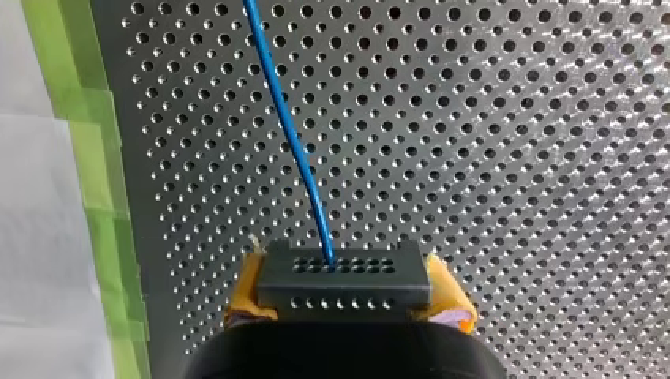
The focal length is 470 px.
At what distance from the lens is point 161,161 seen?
1.285 feet

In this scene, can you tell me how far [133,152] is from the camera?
390 mm

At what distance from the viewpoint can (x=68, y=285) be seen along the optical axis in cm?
46.7

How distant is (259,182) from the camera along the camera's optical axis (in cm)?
39.4

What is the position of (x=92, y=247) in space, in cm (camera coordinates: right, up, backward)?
(-22.5, -4.1, -43.9)

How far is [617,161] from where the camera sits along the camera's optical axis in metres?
0.366

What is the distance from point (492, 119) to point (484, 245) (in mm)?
113

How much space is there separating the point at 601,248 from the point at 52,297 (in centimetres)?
51.6

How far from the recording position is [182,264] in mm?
445

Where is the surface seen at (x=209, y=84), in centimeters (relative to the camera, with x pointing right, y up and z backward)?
(-9.6, 8.9, -35.8)

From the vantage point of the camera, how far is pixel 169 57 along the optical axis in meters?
0.350

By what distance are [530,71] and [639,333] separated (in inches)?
11.01

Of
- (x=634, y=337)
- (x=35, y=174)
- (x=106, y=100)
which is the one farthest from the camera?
(x=634, y=337)

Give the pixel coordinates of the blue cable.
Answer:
[293, 142]

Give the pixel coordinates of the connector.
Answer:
[345, 278]

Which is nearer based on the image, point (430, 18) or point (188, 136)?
point (430, 18)

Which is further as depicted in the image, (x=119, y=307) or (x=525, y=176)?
(x=119, y=307)

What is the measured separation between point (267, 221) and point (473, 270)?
18.7cm

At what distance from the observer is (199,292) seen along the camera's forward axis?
45.8cm
